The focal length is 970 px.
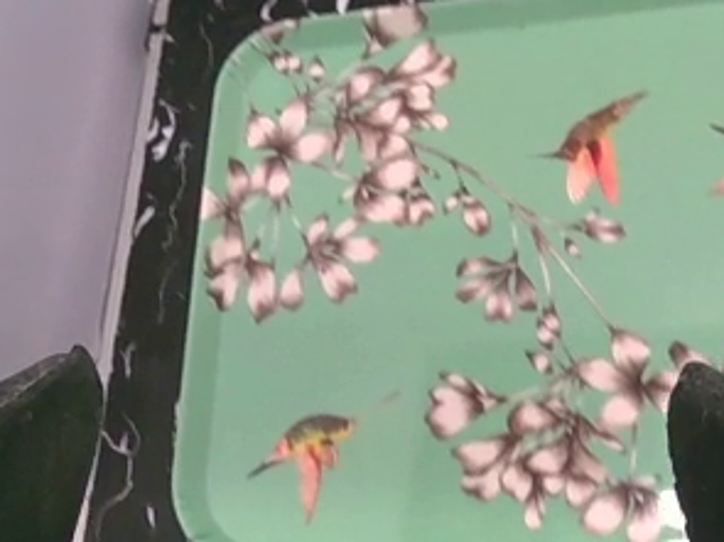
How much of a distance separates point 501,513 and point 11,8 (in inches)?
14.03

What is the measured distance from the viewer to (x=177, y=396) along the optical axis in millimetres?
508

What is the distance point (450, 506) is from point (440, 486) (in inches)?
0.40

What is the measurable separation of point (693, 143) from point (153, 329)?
0.30 metres

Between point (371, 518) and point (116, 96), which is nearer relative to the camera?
point (371, 518)

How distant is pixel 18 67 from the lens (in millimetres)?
507

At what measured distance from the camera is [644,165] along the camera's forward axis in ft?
1.59

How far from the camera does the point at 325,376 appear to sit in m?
0.49

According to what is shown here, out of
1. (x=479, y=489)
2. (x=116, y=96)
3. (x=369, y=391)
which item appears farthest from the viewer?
(x=116, y=96)

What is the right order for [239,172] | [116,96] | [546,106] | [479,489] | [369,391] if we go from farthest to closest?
[116,96] > [239,172] > [546,106] > [369,391] > [479,489]

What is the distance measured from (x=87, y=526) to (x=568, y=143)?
1.037ft

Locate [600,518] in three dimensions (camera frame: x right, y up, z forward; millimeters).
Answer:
(106, -110, 426)

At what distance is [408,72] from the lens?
542 mm

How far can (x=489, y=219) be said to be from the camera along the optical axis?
495 mm

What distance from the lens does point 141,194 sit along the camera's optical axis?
0.56 meters

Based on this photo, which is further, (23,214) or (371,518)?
(23,214)

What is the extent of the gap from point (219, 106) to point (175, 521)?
234 mm

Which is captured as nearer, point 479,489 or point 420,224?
point 479,489

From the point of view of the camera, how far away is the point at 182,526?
18.82 inches

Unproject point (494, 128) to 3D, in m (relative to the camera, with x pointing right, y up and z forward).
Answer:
(0.071, 0.076, 0.514)

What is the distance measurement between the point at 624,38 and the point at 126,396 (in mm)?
330

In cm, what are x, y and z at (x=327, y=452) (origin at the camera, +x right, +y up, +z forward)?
(-1.6, -8.8, 47.1)

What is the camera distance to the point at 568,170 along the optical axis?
1.622ft
